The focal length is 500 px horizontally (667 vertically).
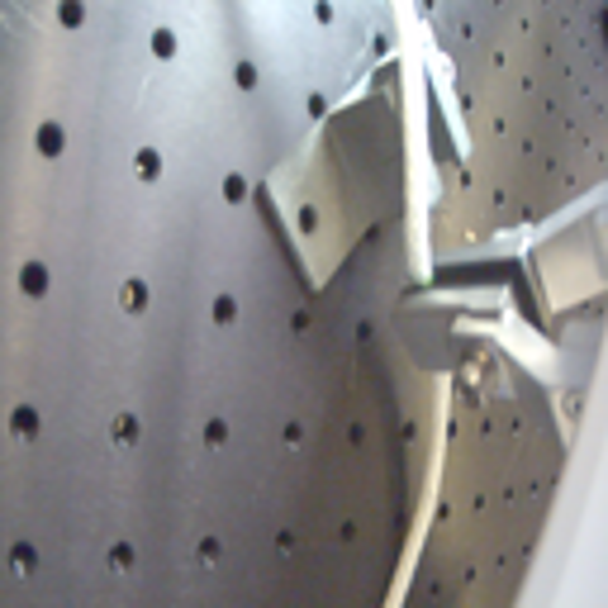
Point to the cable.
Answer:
(434, 477)

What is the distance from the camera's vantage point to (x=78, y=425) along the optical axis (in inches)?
4.36

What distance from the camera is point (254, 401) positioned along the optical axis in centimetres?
13.9

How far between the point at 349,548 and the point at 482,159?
13.0 cm

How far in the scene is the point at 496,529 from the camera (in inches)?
8.38

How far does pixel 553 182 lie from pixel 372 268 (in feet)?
0.44

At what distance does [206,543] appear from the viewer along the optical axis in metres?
0.14

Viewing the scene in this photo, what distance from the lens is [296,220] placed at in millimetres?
143

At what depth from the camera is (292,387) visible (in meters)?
0.15

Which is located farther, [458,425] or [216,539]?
[458,425]

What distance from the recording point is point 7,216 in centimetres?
10.0

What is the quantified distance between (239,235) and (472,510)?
0.449ft

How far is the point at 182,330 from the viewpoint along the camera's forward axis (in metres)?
0.13

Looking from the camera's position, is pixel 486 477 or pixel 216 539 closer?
pixel 216 539

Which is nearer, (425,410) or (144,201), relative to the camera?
(144,201)

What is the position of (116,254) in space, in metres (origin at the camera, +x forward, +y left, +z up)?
(0.116, 0.047, 0.010)

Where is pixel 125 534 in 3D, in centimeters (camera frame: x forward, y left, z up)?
(11.7, 4.7, -4.4)

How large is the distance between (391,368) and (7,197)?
4.93 inches
